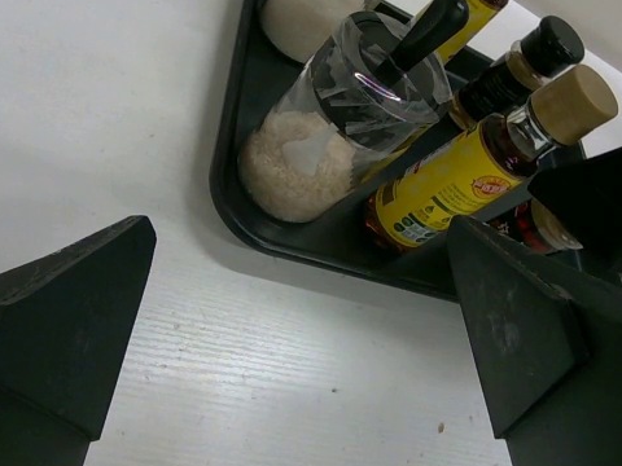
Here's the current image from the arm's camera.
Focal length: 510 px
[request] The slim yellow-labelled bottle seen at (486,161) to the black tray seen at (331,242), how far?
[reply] 0.102 metres
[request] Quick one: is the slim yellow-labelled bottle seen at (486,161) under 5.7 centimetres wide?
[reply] Yes
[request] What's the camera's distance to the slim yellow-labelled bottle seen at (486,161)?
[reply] 0.245 metres
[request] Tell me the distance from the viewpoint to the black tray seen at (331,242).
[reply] 0.297 metres
